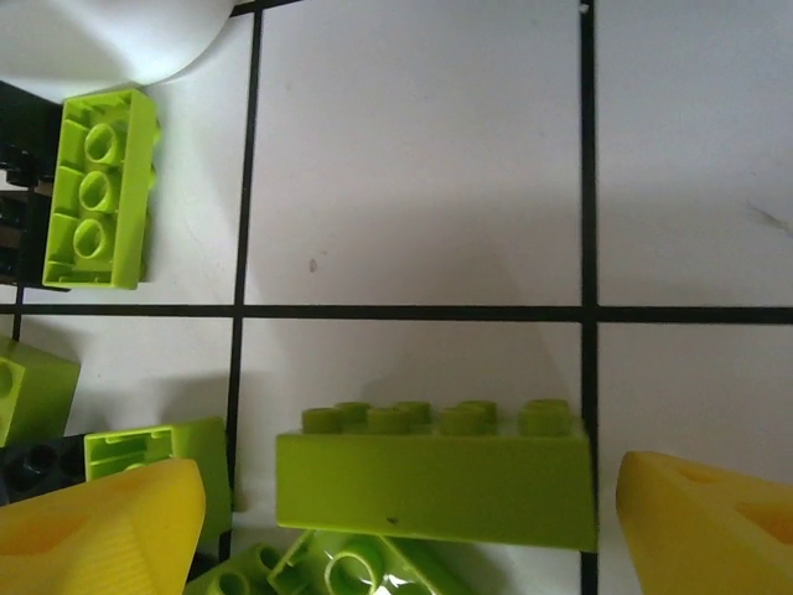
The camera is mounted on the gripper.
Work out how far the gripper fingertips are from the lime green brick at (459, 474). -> approx. 1.0 centimetres
